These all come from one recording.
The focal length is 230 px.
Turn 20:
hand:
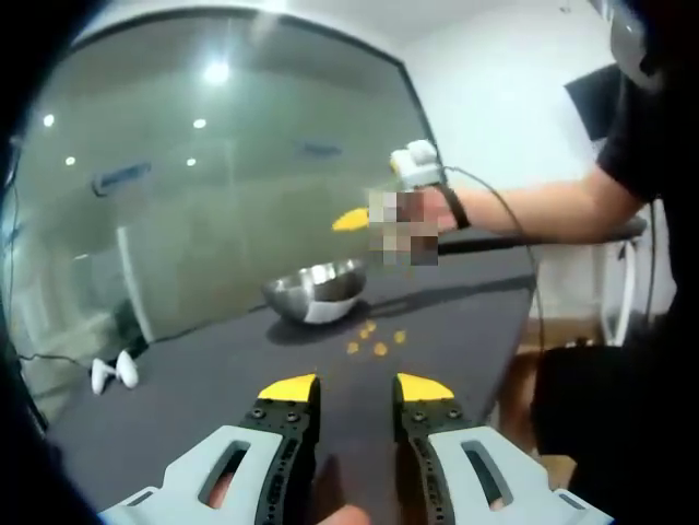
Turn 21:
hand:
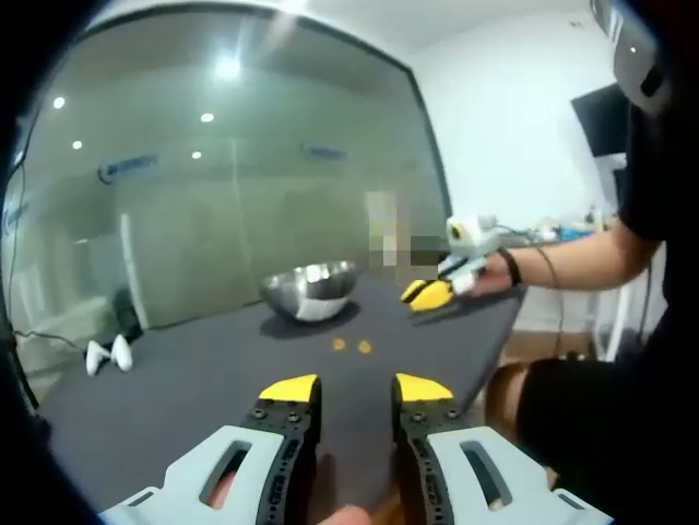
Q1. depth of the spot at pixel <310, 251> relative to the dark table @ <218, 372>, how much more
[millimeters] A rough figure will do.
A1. About 636 mm further away.

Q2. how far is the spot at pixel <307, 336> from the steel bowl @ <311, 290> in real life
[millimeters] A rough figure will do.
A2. Somewhere around 77 mm.

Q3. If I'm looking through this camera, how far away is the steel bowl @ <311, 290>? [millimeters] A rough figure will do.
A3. Somewhere near 360 mm.

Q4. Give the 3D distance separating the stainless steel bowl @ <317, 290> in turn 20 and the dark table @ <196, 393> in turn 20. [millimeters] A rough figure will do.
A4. Approximately 243 mm.

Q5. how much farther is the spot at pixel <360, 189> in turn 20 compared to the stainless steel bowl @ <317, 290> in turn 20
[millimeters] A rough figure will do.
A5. Roughly 694 mm.

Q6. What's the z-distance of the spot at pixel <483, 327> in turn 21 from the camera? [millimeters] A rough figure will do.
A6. Depth: 273 mm.

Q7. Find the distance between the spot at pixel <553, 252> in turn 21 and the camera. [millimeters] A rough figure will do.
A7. Close to 296 mm.

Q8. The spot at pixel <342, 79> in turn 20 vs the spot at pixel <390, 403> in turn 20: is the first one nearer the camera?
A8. nope

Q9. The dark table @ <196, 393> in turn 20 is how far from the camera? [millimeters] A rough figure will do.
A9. Somewhere near 225 mm.

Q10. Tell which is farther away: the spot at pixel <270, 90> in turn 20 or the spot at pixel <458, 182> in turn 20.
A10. The spot at pixel <458, 182> in turn 20, it's more distant.

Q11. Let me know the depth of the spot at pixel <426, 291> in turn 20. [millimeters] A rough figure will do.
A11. Somewhere near 449 mm.

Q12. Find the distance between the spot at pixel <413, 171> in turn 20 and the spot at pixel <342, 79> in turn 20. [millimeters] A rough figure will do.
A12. About 1092 mm, straight-line.

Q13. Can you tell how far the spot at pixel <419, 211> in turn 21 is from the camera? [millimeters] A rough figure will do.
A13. 1339 mm from the camera.

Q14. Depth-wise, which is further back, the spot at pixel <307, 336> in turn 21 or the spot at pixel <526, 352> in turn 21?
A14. The spot at pixel <526, 352> in turn 21 is farther.

